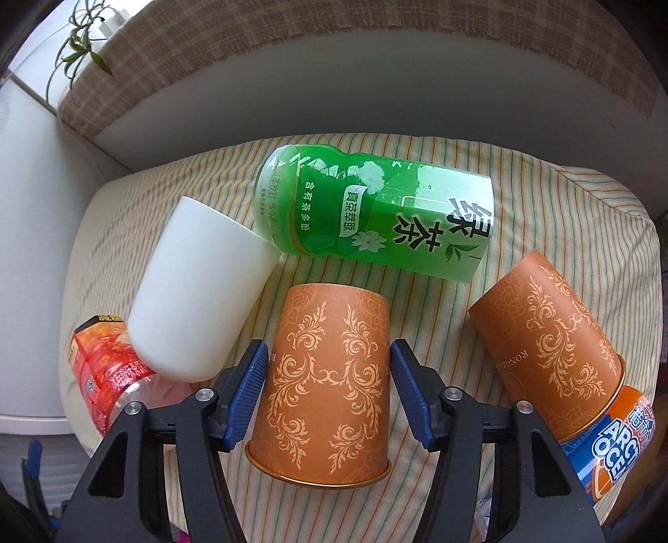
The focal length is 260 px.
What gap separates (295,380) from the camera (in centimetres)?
9.4

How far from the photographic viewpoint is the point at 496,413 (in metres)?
0.066

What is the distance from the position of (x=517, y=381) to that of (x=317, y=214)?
121mm

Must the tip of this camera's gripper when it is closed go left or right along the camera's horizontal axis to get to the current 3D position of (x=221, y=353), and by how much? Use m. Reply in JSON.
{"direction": "left", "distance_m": 0.064}

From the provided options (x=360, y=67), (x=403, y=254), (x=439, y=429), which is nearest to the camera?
(x=439, y=429)

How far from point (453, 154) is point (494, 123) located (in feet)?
0.452

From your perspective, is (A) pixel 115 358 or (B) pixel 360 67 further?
(B) pixel 360 67

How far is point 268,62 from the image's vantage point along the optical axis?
0.201 metres

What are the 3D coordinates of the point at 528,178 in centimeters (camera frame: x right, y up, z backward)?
(15.0, 7.5, -13.9)

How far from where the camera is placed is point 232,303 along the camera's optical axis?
0.418 ft

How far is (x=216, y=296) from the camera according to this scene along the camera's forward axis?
0.390ft

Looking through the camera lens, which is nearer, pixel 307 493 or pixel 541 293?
pixel 541 293

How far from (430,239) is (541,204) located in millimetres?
120

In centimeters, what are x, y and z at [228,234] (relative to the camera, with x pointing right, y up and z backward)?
(-4.8, 2.1, -11.5)

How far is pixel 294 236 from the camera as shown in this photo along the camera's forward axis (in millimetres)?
122

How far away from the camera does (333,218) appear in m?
0.112

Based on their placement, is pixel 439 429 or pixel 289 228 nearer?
pixel 439 429

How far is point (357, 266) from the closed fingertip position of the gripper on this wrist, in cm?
5.6

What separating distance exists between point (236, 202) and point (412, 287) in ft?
0.500

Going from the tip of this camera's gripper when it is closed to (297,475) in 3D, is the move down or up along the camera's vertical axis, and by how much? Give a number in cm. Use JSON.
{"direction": "down", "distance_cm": 3.6}

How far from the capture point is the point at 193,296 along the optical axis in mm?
113

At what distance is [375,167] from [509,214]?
10.7cm

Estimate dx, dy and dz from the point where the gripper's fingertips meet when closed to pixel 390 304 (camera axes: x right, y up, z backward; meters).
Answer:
(0.035, 0.021, -0.021)

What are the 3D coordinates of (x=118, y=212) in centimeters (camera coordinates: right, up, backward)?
(-28.8, 9.0, -25.6)

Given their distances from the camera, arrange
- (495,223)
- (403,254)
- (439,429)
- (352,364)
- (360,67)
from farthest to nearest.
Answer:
(360,67), (495,223), (403,254), (352,364), (439,429)

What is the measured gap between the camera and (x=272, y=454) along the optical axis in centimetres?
8.2

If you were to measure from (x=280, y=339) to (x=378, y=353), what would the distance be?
0.042 meters
